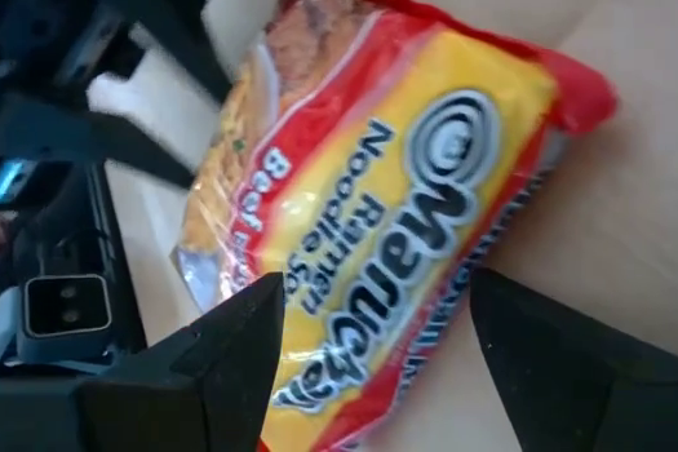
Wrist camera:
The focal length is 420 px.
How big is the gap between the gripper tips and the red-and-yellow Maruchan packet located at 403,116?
~45 millimetres

